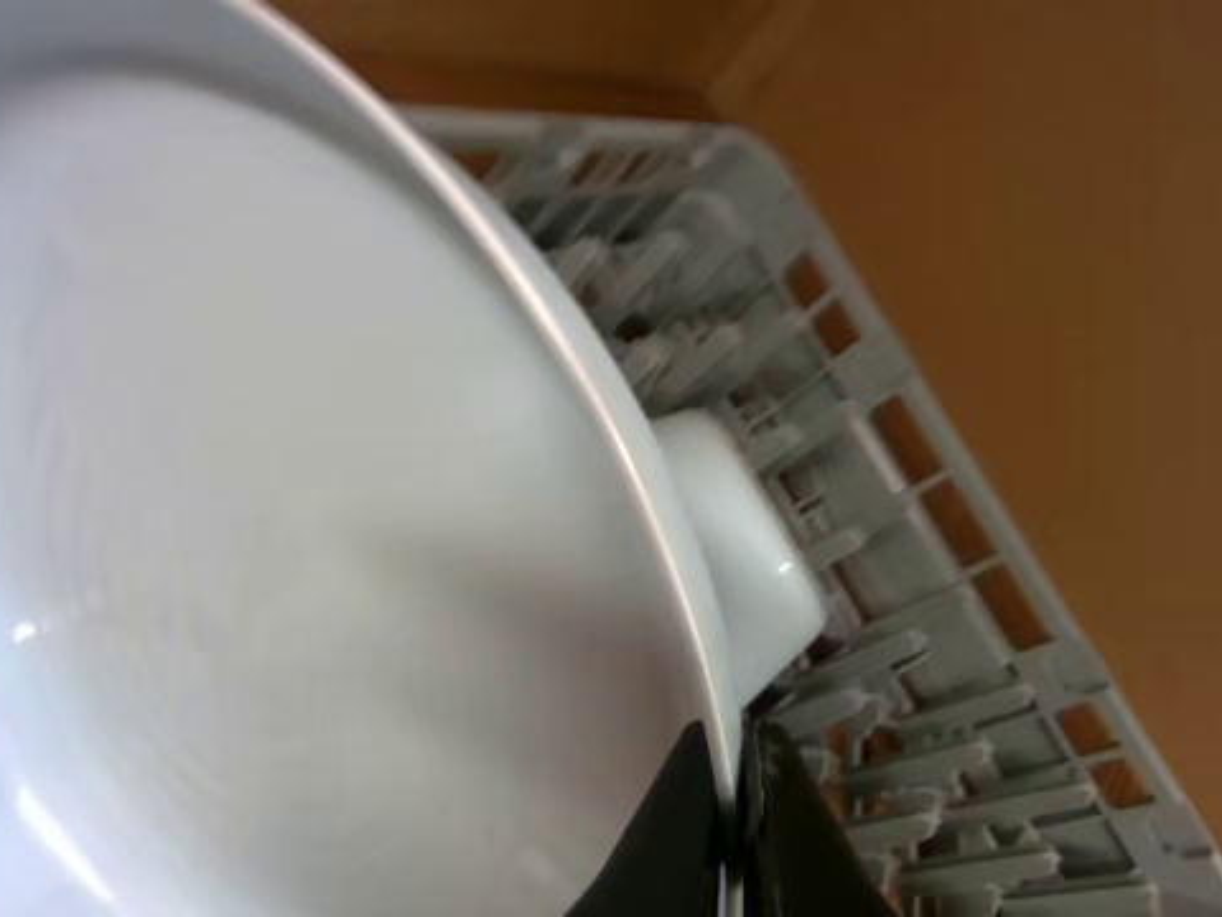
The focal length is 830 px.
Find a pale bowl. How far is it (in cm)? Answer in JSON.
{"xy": [744, 546], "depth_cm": 27.7}
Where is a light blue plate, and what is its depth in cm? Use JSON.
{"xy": [258, 513], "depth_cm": 11.6}
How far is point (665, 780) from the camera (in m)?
0.07
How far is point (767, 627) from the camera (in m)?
0.28
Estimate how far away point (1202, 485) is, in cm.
46.9
